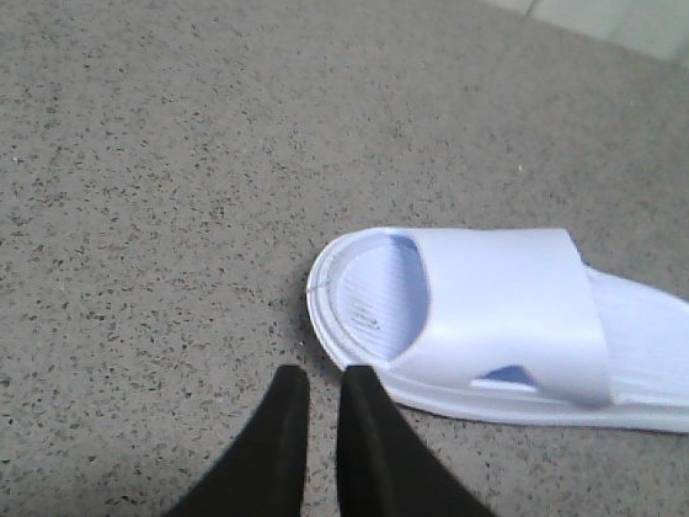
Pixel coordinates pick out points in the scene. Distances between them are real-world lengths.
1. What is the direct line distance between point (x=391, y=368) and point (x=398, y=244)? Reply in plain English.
The straight-line distance between point (x=391, y=368) and point (x=398, y=244) is 0.076 meters.
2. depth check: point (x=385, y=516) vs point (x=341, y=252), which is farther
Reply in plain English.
As for point (x=385, y=516) and point (x=341, y=252), the farther away is point (x=341, y=252).
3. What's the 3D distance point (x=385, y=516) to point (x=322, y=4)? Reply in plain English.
A string stretched from point (x=385, y=516) to point (x=322, y=4) would measure 0.462 meters.
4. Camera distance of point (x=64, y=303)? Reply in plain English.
Point (x=64, y=303) is at a depth of 0.254 meters.
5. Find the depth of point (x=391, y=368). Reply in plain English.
The estimated depth of point (x=391, y=368) from the camera is 0.256 meters.
